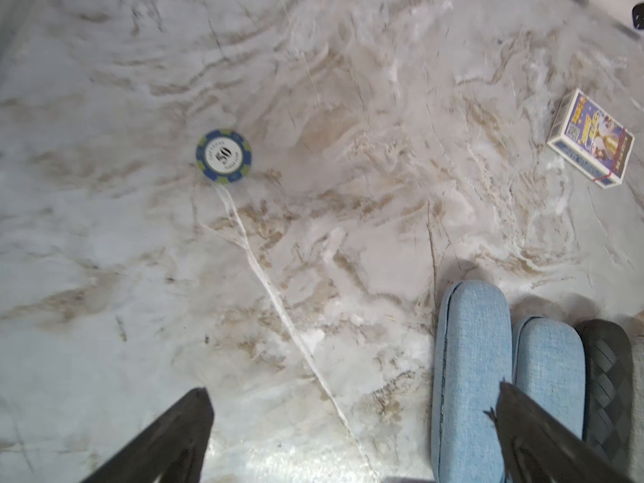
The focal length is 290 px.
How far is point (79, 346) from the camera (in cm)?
18.8
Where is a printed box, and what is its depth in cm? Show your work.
Pixel: (592, 140)
Edges: (557, 112), (625, 167)
Apparent size = sqrt((625 - 557)^2 + (167 - 112)^2) = 87 px
True size: about 9.1 cm
Distance from the camera = focal length * true size / apparent size = 290 * 9.1 / 87 = 30.3 cm
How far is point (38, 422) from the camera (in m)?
0.179
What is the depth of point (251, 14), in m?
0.241
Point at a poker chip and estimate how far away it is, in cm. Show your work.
Pixel: (223, 149)
Edges: (222, 129), (225, 183)
Apparent size = sqrt((225 - 222)^2 + (183 - 129)^2) = 54 px
True size: about 4.0 cm
Distance from the camera = focal length * true size / apparent size = 290 * 4.0 / 54 = 21.5 cm
